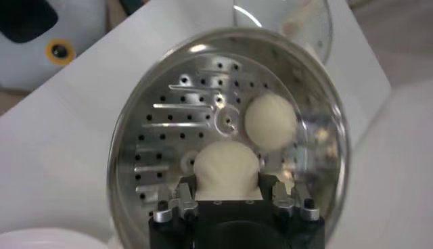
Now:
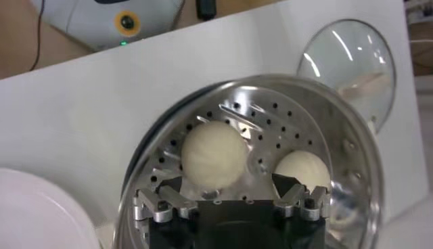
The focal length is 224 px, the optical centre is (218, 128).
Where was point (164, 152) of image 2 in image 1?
[137, 150]
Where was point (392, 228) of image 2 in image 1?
[374, 132]
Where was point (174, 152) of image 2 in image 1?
[146, 146]
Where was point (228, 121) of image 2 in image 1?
[183, 98]
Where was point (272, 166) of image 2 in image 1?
[240, 120]
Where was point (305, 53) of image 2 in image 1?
[235, 6]
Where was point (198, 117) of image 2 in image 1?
[154, 105]
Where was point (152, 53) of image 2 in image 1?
[90, 67]
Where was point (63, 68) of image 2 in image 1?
[6, 117]
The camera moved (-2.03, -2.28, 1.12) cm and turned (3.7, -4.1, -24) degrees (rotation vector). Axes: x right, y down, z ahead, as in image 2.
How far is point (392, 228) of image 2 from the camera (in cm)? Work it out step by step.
Match in image 1: (374, 132)
Lens distortion: small
Corrected for the turn = (374, 132) rotated by (-3.7, 4.1, 24) degrees = (381, 218)
Disparity in x = 381 - 392 = -11 px
Pixels from centre = 381 - 218 = 163 px
Depth = (focal length * move right - pixels from centre * move ahead) / disparity = (224 * (-2.03) - 163 * 1.12) / (-11) = (-454.72 - 182.56) / (-11) = -637.28 / (-11) = 57.9 cm
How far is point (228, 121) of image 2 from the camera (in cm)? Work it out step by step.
Match in image 1: (183, 98)
Lens distortion: small
Corrected for the turn = (183, 98) rotated by (-3.7, 4.1, 24) degrees = (211, 104)
Disparity in x = 211 - 228 = -17 px
Pixels from centre = 211 - 218 = -7 px
Depth = (focal length * move right - pixels from centre * move ahead) / disparity = (224 * (-2.03) - (-7) * 1.12) / (-17) = (-454.72 - (-7.84)) / (-17) = -446.88 / (-17) = 26.3 cm
